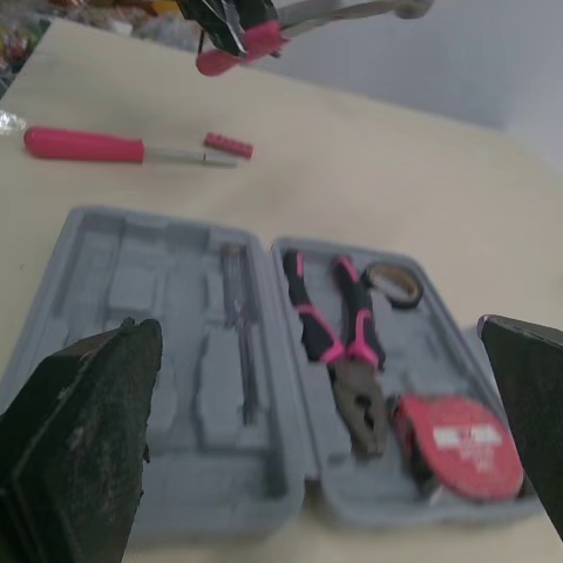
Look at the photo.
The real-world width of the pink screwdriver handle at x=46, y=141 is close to 2.2 centimeters.
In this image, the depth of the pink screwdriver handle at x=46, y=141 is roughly 34.3 centimeters.
